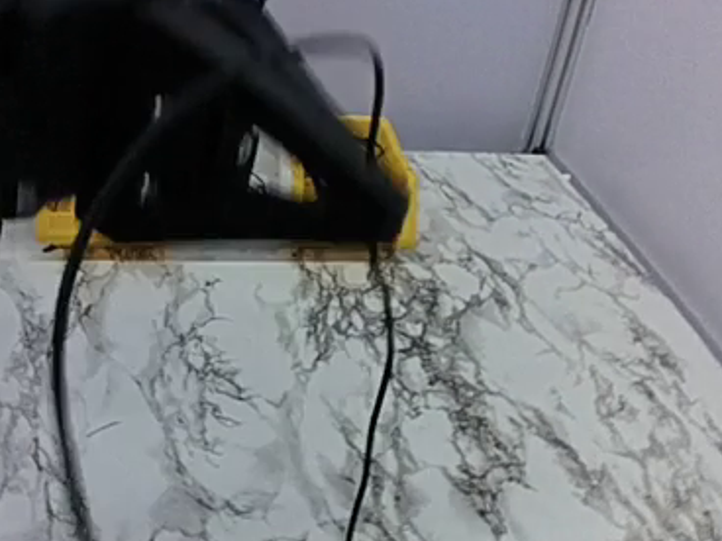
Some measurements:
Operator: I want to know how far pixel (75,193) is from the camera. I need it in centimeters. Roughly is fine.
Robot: 17 centimeters
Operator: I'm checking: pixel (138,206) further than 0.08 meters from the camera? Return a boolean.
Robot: True
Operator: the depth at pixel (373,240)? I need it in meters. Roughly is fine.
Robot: 0.16 meters
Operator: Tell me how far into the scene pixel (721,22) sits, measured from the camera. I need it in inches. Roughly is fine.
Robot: 25 inches
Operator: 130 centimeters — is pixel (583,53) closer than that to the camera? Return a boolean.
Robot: True
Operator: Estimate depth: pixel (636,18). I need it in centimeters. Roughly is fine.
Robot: 76 centimeters
